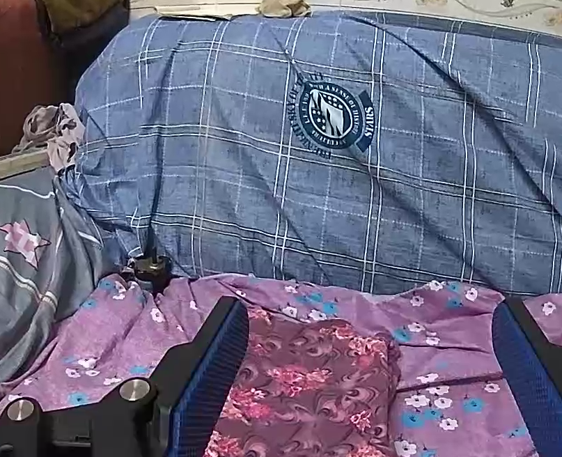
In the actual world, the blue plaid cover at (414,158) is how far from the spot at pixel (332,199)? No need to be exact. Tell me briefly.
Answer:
Just about 145 millimetres.
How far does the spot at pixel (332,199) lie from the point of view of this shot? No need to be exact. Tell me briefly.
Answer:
Maybe 676 millimetres.
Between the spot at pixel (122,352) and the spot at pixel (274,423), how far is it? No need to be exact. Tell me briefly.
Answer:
About 245 millimetres.
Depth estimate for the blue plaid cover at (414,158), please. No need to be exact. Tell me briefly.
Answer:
About 634 millimetres.
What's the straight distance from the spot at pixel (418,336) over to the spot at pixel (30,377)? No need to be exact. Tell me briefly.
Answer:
It comes to 528 millimetres.
